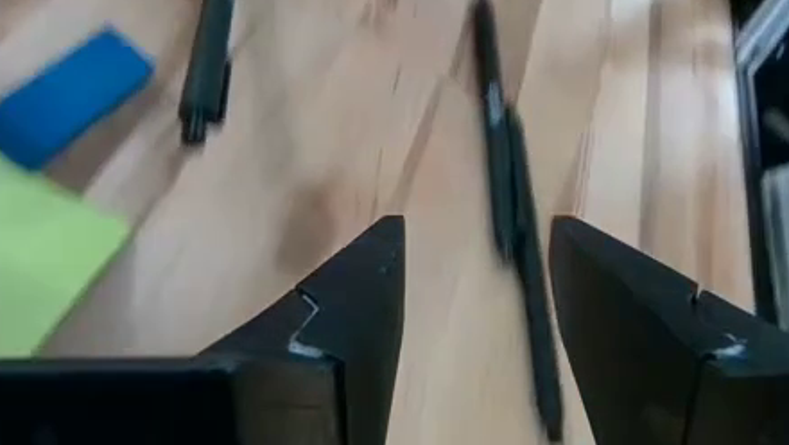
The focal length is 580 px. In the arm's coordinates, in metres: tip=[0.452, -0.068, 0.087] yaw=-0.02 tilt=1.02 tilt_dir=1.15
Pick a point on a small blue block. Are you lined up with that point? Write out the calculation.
Small blue block: pixel (34, 121)
Going straight down, the gripper lands at: (302, 346)
Gap right in the picture ≈ -0.088 m
Gap up in the picture ≈ 0.050 m
Picture right, in the arm's axes = (cos(yaw), sin(yaw)) = (cos(-0.02), sin(-0.02)) = (1.000, -0.020)
Picture up, in the arm's axes = (-sin(yaw), cos(yaw)) = (0.020, 1.000)
Move = gap right × picture right + gap up × picture up = -0.088 × (1.000, -0.020) + 0.050 × (0.020, 1.000) = (-0.087, 0.052) m
New position = tip + move = (0.452, -0.068) + (-0.087, 0.052) = (0.365, -0.016) m
Distance to move = √((-0.087)² + 0.052²) = 0.101 m
Lined up (within 0.02 m)? 0.101 ≥ 0.02, so no
